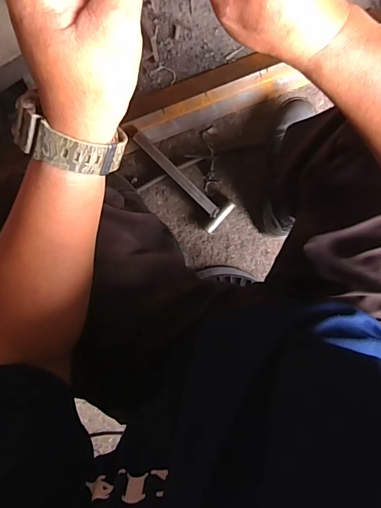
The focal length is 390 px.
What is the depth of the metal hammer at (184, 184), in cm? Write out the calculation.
Edges: (128, 129), (232, 210)
True size across the line of sight: about 28.6 cm
Apparent size = sqrt((232 - 128)^2 + (210 - 129)^2) = 132 px
Depth = focal length * true size / apparent size = 390 * 28.6 / 132 = 84.5 cm
